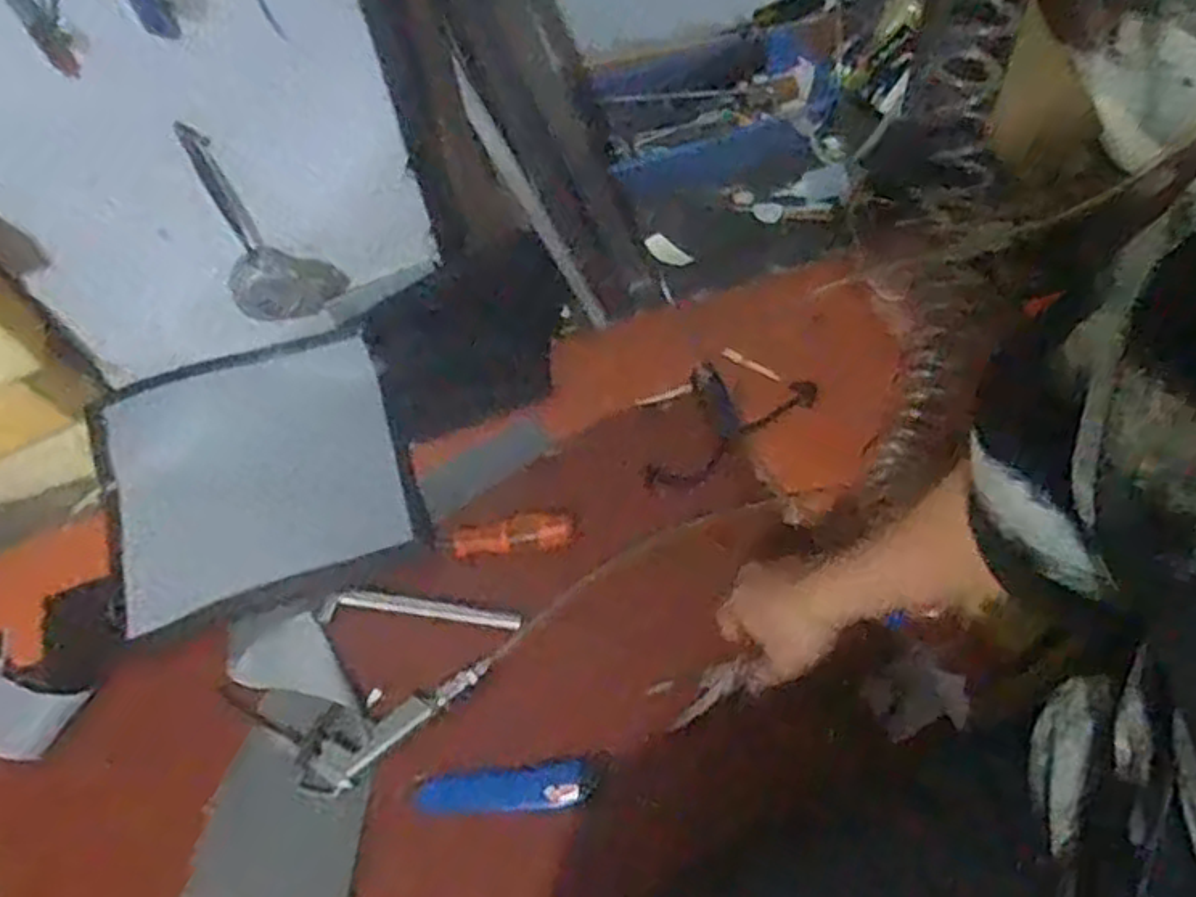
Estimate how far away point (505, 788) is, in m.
0.678
